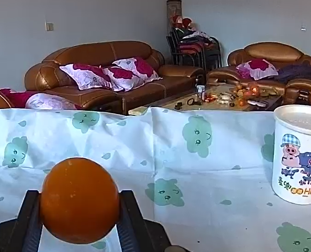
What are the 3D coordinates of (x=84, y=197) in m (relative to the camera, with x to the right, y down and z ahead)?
(-0.026, 0.027, 0.103)

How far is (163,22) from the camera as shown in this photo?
14.934 ft

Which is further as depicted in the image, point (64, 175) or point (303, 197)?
point (303, 197)

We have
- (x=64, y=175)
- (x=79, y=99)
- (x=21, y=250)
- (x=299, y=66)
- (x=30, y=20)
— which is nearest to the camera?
(x=21, y=250)

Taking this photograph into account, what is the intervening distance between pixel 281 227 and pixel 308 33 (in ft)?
13.780

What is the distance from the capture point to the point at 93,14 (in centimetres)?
331.8

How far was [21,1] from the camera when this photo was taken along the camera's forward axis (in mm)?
2485

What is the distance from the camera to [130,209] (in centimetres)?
10.0

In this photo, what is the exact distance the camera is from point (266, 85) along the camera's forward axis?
114.87 inches

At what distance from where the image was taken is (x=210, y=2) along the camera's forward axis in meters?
4.287

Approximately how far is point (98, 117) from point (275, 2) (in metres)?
4.221

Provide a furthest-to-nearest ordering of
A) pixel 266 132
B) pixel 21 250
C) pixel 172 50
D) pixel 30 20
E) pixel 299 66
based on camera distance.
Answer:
pixel 172 50
pixel 299 66
pixel 30 20
pixel 266 132
pixel 21 250

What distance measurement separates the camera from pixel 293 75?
10.456 ft

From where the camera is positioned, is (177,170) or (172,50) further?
(172,50)

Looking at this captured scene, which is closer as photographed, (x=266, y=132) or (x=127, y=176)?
(x=127, y=176)

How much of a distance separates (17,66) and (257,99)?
2.268 meters

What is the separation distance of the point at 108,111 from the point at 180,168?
2.028 m

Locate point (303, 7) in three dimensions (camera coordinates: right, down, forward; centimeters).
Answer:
(229.4, -166.5, 349.8)

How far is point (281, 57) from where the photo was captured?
3.485 metres

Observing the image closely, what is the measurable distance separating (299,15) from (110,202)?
4.419 meters

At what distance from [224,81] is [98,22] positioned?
1.748 m

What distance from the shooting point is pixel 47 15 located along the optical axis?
277.4cm

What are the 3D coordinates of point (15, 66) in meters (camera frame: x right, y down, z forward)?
(-1.384, -0.617, 2.558)
